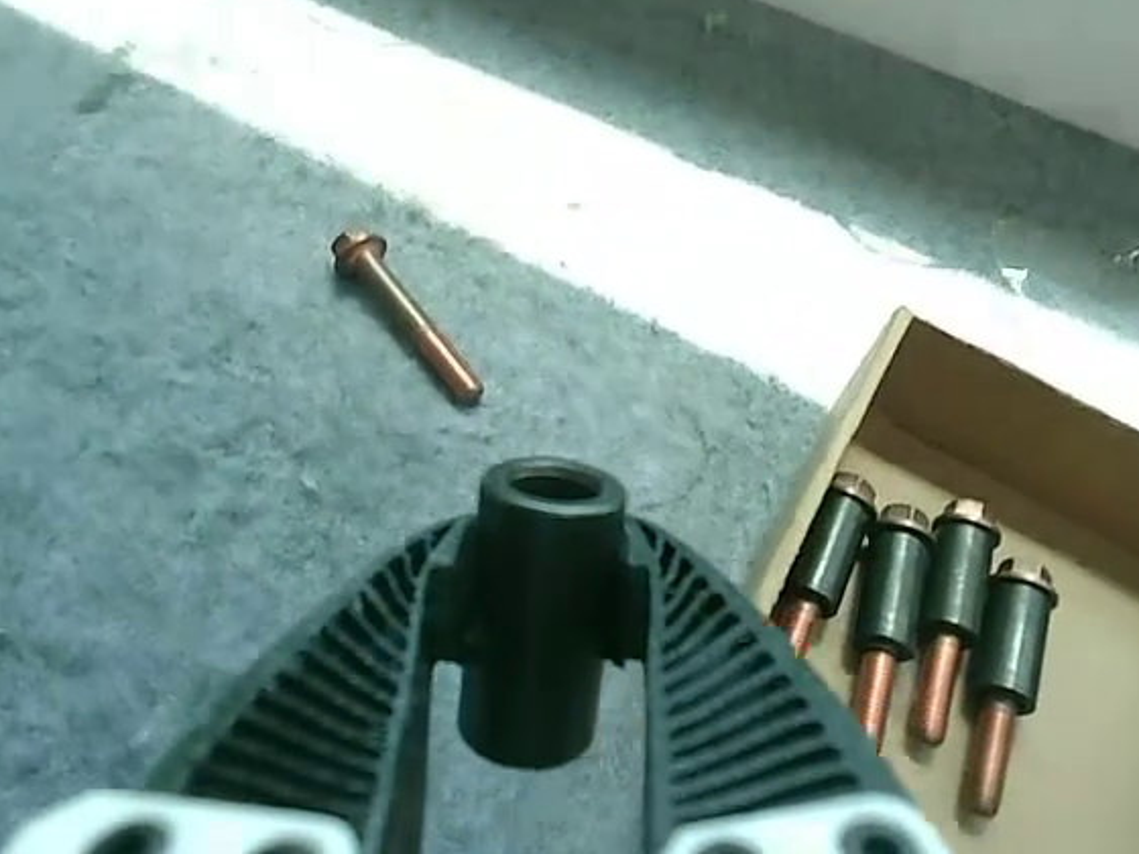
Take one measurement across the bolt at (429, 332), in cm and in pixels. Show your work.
True size: about 7.6 cm
Edges: (339, 234), (482, 389)
Apparent size = sqrt((482 - 339)^2 + (389 - 234)^2) = 211 px
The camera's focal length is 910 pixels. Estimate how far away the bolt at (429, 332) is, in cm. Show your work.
Depth = focal length * true size / apparent size = 910 * 7.6 / 211 = 32.8 cm
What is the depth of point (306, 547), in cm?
27.3
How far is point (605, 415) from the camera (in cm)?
31.4
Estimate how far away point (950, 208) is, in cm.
39.9
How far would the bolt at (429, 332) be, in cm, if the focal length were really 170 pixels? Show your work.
Depth = focal length * true size / apparent size = 170 * 7.6 / 211 = 6.1 cm
